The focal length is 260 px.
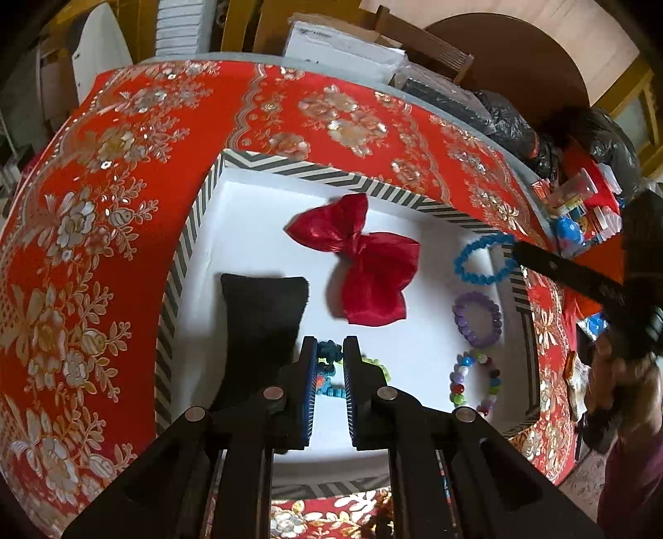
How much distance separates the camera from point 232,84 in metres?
0.260

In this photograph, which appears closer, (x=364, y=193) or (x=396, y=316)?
(x=396, y=316)

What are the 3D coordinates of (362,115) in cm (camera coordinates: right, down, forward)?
(4.4, -23.6, 31.5)

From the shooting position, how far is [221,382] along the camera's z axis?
139mm

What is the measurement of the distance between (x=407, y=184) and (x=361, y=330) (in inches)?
7.42

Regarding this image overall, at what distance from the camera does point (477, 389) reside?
200mm

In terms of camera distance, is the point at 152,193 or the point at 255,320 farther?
the point at 152,193

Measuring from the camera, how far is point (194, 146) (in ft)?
0.663

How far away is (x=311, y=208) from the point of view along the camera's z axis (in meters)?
0.212

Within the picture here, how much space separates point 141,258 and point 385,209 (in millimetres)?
216

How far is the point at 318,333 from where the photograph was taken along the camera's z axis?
173 mm

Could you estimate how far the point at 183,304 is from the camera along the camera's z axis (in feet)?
0.450

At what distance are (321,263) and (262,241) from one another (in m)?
0.048

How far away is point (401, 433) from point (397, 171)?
11.25 inches

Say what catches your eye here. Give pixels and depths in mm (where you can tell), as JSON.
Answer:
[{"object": "black pouch", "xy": [265, 311], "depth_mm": 141}, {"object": "red bow", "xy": [365, 265], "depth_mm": 186}, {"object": "colourful bead bracelet", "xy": [327, 373]}, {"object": "multicoloured bead bracelet", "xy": [475, 384]}, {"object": "purple bead bracelet", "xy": [477, 319]}, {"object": "white box", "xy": [344, 50]}]

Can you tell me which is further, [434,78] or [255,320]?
[434,78]

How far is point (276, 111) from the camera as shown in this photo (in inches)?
10.21

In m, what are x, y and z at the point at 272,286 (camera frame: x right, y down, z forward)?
(-0.035, 0.005, 0.147)
